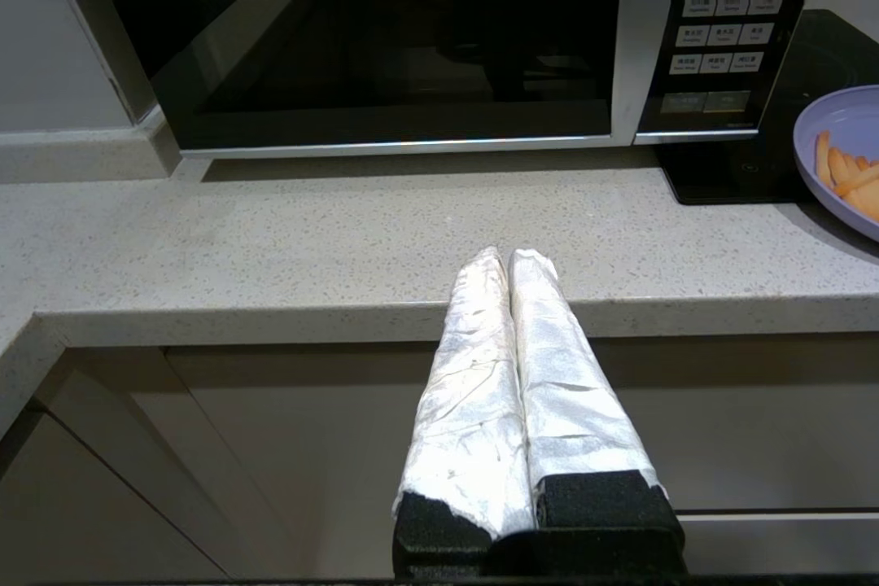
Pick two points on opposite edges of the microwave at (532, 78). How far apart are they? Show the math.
Real span ≈ 48.0 cm
Opposite edges: (149, 78), (776, 78)
Span in pixels = 776 - 149 = 627 px
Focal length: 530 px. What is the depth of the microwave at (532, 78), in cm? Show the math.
Depth = focal length * real span / span in pixels = 530 * 48.0 / 627 = 40.6 cm
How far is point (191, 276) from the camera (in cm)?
38.4
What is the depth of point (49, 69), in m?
0.44
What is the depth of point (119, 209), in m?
0.45
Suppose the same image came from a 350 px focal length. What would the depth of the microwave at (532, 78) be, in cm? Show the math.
Depth = focal length * real span / span in pixels = 350 * 48.0 / 627 = 26.8 cm
